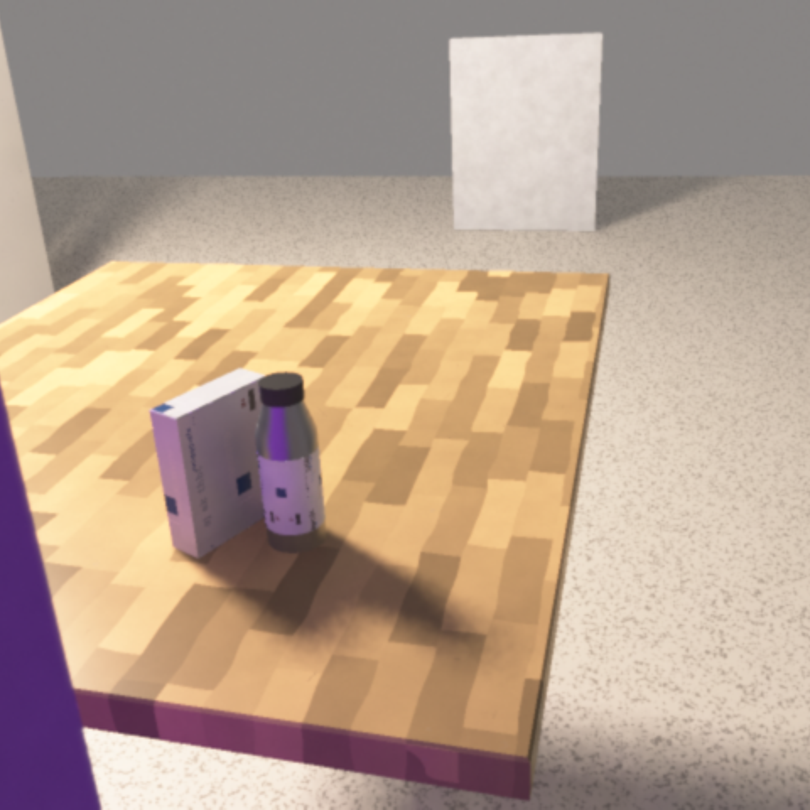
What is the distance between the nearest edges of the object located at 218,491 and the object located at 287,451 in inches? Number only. 0.7
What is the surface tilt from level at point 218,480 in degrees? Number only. 90
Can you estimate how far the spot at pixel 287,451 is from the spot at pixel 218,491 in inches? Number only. 2.7
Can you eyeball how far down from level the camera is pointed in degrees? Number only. 25
